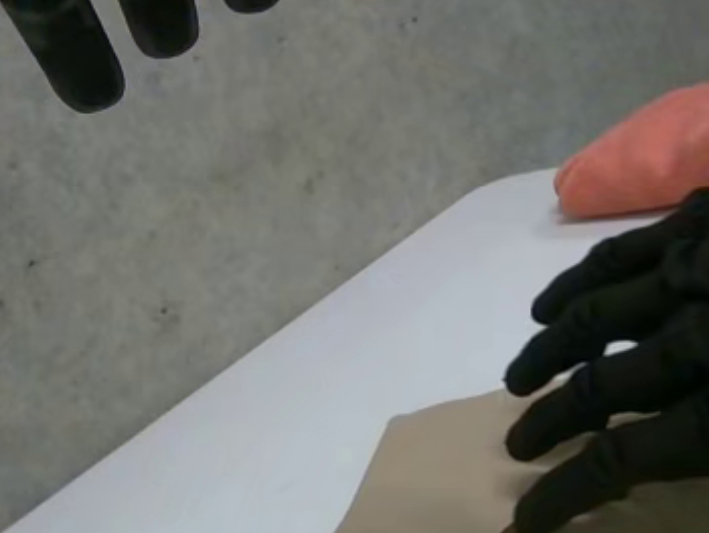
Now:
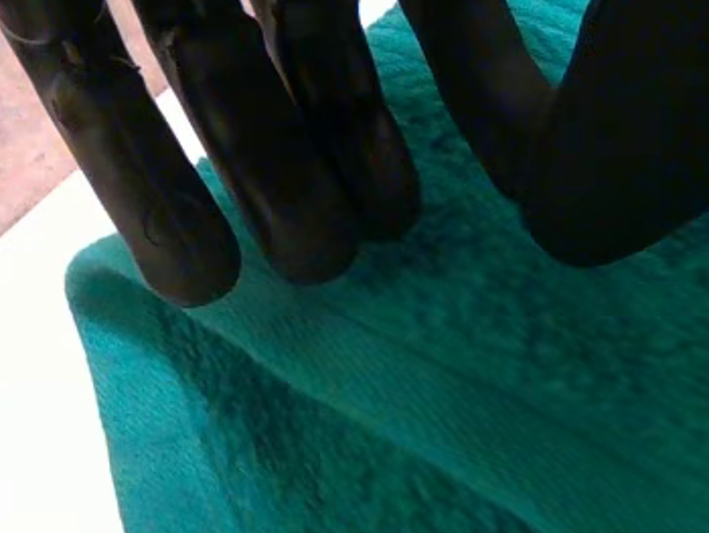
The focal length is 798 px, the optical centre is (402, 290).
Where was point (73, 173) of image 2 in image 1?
out of view
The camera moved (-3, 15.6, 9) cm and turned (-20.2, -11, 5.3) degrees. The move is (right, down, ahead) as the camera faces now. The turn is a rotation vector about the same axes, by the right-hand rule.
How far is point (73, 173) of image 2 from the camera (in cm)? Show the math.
Same point in image 1: out of view, so can't triangulate
Estimated depth ≈ 56.3 cm
